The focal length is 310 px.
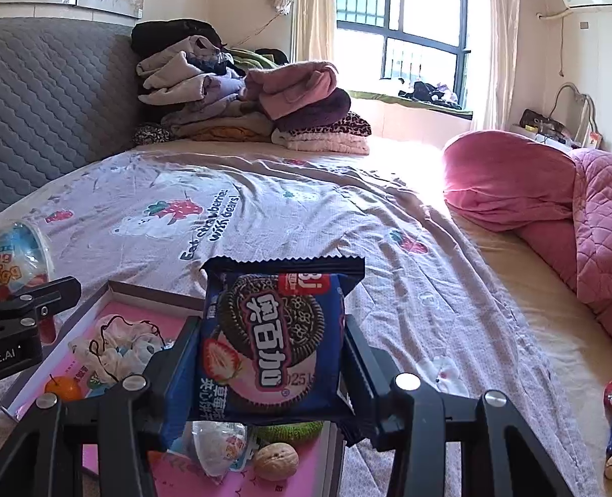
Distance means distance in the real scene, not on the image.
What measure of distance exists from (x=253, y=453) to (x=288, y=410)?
0.178 meters

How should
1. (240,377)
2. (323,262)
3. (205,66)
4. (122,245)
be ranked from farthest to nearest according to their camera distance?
(205,66) > (122,245) > (323,262) > (240,377)

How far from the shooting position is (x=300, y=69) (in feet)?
3.404

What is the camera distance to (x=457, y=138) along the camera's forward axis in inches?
28.48

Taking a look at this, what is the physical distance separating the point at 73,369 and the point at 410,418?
0.335 m

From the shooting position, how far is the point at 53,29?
1.921 feet

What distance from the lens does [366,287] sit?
43.8cm

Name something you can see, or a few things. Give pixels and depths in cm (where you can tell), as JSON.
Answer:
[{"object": "pink quilt", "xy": [603, 242]}, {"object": "small wrapped egg", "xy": [219, 445], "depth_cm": 18.0}, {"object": "walnut", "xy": [275, 459], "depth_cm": 18.9}, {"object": "white scrunchie", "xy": [113, 349], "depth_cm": 23.0}]

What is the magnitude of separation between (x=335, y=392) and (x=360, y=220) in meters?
0.526

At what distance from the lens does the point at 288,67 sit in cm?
104.3

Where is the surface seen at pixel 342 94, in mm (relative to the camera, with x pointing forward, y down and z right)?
(1081, -587, 153)

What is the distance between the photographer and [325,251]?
0.501 m

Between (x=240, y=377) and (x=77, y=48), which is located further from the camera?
(x=77, y=48)

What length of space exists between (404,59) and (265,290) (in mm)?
3555

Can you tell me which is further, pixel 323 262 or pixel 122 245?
pixel 122 245

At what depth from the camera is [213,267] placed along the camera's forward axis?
120 millimetres

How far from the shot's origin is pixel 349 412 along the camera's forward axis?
89 mm

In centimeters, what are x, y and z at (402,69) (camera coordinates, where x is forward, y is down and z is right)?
(284.4, -191.1, 108.9)
